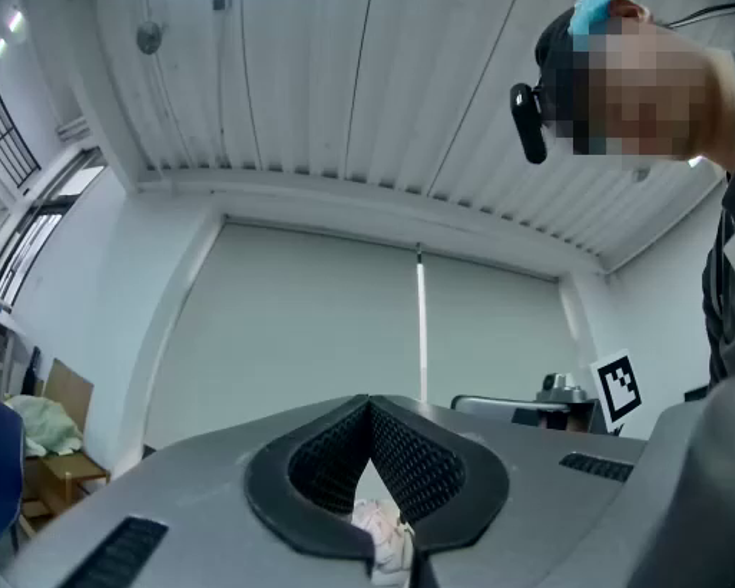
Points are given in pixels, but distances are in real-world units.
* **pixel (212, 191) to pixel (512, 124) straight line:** 233 cm.
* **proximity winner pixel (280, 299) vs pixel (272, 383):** Pixel (272, 383).
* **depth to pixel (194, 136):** 121 cm.
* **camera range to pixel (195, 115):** 105 cm.
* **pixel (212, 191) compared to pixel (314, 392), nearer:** Pixel (314, 392).
